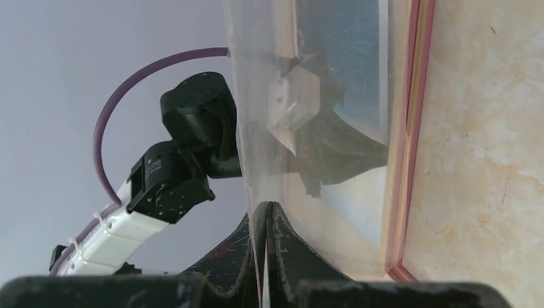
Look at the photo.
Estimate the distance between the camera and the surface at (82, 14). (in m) 0.731
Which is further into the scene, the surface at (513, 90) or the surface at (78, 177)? surface at (78, 177)
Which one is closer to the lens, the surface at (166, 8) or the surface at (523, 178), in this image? surface at (523, 178)
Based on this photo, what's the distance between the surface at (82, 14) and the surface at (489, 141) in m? 0.787
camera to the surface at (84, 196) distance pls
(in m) 0.812
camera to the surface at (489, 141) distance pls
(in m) 0.272
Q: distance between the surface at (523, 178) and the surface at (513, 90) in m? 0.065
